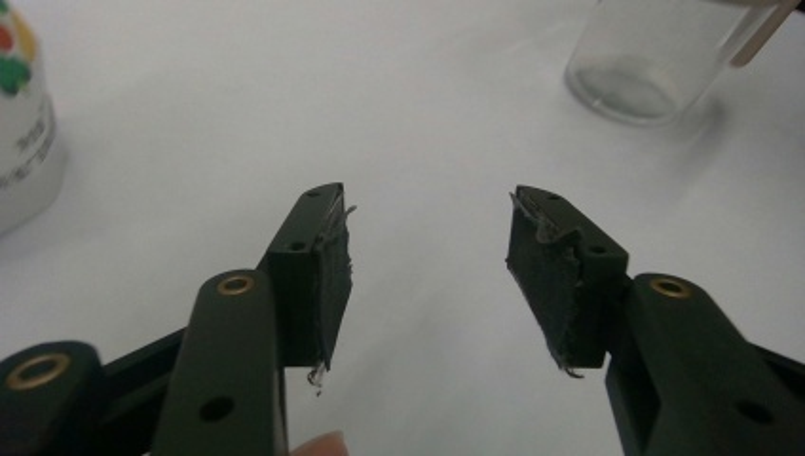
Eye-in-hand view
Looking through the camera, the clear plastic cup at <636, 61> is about 22 centimetres away.
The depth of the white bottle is 16 centimetres.
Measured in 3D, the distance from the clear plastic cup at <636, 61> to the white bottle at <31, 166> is 29 centimetres.
